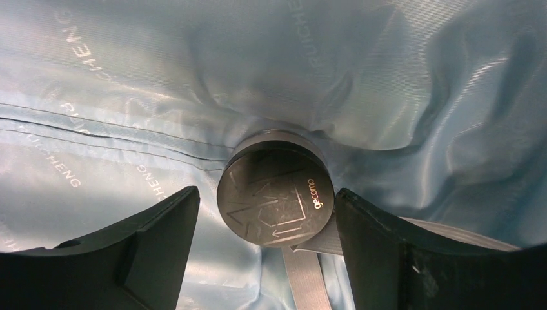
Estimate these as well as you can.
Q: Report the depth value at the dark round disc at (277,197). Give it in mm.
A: Approx. 144 mm.
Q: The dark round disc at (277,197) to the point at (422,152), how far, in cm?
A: Approx. 7.2 cm.
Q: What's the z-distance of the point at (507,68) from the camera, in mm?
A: Approx. 109 mm.
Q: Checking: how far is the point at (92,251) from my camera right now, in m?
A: Approx. 0.064 m.
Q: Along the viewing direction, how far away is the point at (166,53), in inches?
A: Approx. 4.6 in.
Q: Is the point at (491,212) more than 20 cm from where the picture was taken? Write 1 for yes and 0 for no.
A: 0
